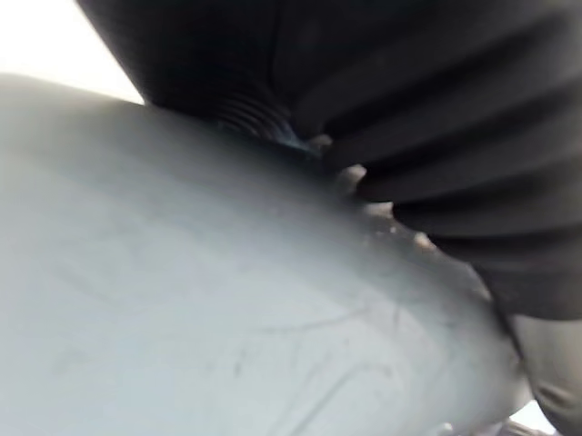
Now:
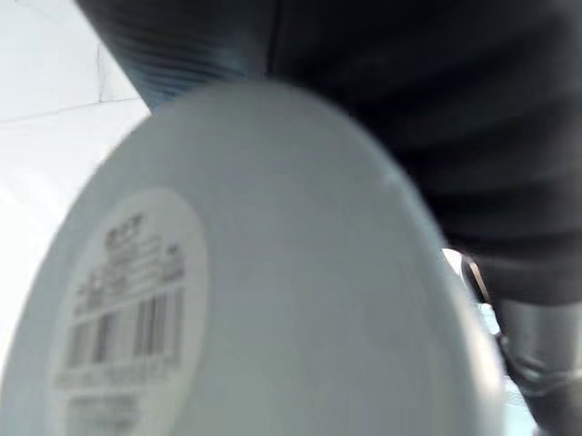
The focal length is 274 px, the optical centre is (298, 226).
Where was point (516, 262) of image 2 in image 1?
on the gripper
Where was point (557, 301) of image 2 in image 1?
on the gripper
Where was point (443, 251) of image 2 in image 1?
moved
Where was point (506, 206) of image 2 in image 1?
on the gripper
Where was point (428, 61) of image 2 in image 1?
on the gripper
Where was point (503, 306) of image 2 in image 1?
on the gripper
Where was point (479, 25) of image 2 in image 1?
on the gripper
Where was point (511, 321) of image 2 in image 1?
on the gripper
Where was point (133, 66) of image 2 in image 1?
on the gripper
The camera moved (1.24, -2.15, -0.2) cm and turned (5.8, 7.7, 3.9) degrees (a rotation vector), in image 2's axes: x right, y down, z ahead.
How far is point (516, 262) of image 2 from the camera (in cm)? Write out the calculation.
Same point in image 1: it moves with the camera, so can't triangulate
Estimated depth ≈ 5.6 cm
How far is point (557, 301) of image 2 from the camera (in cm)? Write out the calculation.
Same point in image 1: it moves with the camera, so can't triangulate
Estimated depth ≈ 6.4 cm
